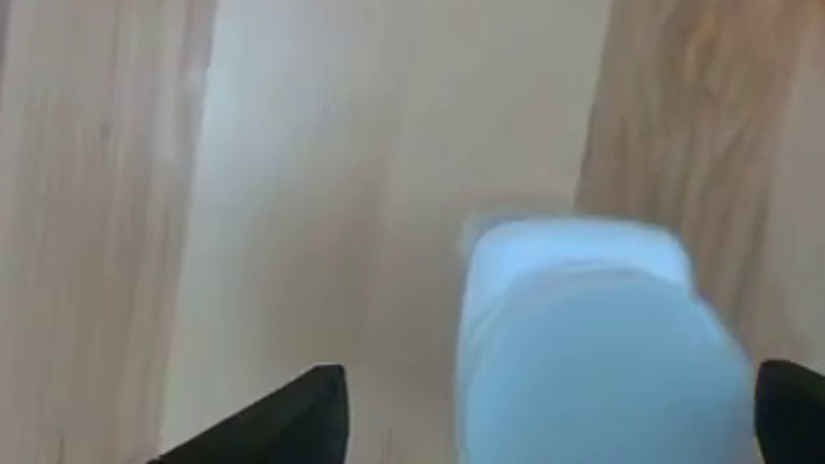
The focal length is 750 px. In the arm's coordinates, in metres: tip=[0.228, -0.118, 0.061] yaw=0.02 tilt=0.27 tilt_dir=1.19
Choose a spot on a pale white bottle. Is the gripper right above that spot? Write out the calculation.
Pale white bottle: at (601, 363)
Going straight down, the gripper lands at: (552, 400)
Gap right in the picture ≈ 0.004 m
Gap up in the picture ≈ 0.008 m
Picture right, in the arm's axes = (cos(yaw), sin(yaw)) = (cos(0.02), sin(0.02)) = (1.000, 0.020)
Picture up, in the arm's axes = (-sin(yaw), cos(yaw)) = (-0.020, 1.000)
Move = gap right × picture right + gap up × picture up = 0.004 × (1.000, 0.020) + 0.008 × (-0.020, 1.000) = (0.004, 0.008) m
Target = tip + move = (0.228, -0.118) + (0.004, 0.008) = (0.232, -0.110) m
Length of the move = √(0.004² + 0.008²) = 0.009 m
Lined up (within 0.02 m)? 0.009 < 0.02, so yes
